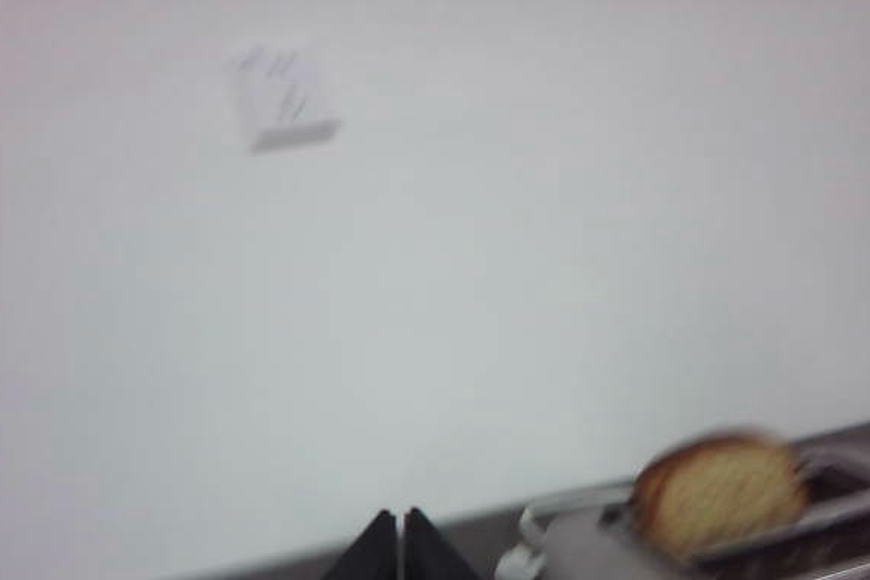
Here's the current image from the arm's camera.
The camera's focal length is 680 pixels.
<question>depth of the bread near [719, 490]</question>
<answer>15.8 inches</answer>
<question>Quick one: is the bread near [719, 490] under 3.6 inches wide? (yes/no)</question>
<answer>Yes</answer>
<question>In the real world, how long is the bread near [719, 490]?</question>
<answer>3.9 inches</answer>
